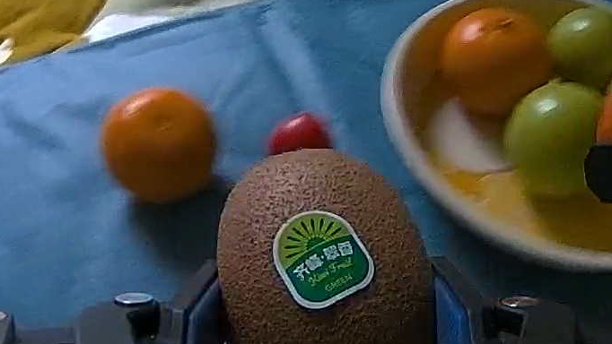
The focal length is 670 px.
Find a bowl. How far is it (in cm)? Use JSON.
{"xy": [401, 119], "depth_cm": 32.0}
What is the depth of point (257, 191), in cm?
13.7
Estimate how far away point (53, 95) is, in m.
0.376
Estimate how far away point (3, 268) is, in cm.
29.5
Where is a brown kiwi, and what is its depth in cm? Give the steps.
Position in the image: (325, 291)
Endpoints: (223, 297), (429, 266)
Size in the image = sqrt((429 - 223)**2 + (297 - 266)**2) = 208 px
Real size ~ 4.1 cm
Depth = focal length * real size / size in the image = 670 * 4.1 / 208 = 13.2 cm
